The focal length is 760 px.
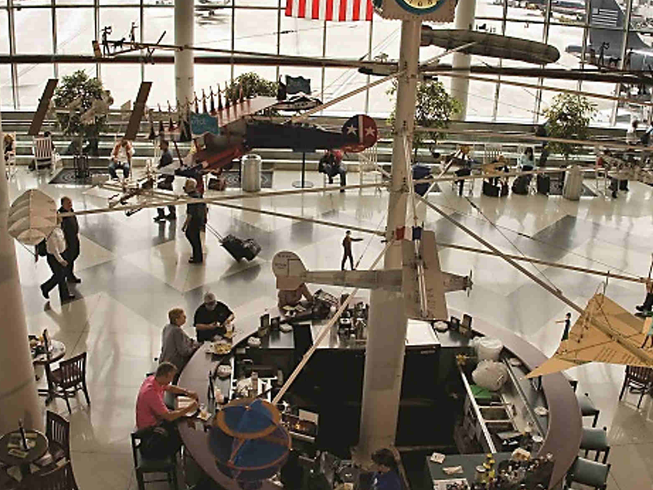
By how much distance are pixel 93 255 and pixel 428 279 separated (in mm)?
11110

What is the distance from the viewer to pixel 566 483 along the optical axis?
8.64 metres

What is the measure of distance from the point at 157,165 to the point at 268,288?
4959 millimetres

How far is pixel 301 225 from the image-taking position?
16.9 metres

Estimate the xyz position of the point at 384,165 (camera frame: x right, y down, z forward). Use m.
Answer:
(0.91, -1.24, 11.82)

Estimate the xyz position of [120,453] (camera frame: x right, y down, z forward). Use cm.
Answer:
(-249, 251, 943)

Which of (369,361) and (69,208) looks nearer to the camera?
(69,208)

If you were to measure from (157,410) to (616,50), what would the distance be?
21.0 metres

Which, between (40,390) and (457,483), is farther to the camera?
(40,390)

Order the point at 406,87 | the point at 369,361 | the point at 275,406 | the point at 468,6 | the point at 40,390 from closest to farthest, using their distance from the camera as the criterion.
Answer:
the point at 275,406, the point at 406,87, the point at 369,361, the point at 40,390, the point at 468,6

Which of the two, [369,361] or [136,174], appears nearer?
[369,361]

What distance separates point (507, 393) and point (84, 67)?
744 inches

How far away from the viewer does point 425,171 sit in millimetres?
15354

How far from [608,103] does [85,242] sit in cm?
2060

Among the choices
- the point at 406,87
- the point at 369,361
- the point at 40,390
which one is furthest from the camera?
the point at 40,390

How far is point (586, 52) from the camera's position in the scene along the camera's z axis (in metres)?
12.9

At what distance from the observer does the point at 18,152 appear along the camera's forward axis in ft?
69.6

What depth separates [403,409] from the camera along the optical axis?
10.3m

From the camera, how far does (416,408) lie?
10.3 m

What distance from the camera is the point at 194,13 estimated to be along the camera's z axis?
21502 millimetres

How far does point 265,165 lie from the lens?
800 inches

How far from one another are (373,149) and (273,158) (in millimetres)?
6111

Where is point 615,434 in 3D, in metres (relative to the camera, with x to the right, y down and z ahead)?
(3.83, 2.50, 10.19)
